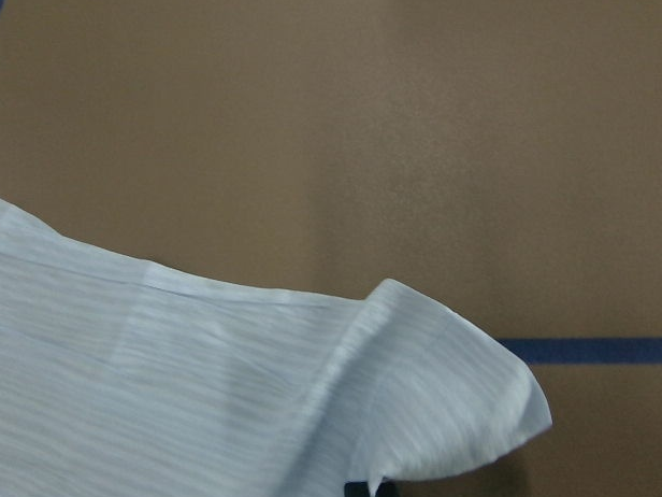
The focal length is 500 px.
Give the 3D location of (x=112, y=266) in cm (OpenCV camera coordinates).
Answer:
(-10.6, 0.9, 24.1)

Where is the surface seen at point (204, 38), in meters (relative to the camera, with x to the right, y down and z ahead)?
(-0.073, -0.121, 0.285)

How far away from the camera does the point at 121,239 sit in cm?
24.7

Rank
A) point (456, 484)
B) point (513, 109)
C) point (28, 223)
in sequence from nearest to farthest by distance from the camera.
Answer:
point (456, 484), point (513, 109), point (28, 223)

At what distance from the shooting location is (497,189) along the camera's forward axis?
0.736 ft

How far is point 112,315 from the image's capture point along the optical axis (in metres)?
0.23

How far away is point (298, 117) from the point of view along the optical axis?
10.06 inches

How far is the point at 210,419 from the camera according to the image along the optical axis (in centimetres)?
20.7

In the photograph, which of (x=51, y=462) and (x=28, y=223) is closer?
(x=51, y=462)

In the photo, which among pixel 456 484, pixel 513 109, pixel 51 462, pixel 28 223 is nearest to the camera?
pixel 456 484

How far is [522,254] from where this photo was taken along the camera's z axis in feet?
0.70

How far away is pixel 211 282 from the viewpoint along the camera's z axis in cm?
23.0

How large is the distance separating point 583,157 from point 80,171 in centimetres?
25.2

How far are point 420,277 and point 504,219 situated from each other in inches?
1.77

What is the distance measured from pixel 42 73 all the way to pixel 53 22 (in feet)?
0.14

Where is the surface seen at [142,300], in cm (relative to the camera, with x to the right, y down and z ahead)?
(-8.8, 2.4, 23.2)

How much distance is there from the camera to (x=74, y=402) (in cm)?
21.9

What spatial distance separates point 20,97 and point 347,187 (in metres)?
0.21

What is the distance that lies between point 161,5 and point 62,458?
0.832 ft

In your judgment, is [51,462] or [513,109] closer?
[51,462]

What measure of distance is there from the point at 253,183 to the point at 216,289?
56 millimetres

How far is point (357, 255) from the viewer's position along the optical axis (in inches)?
8.82
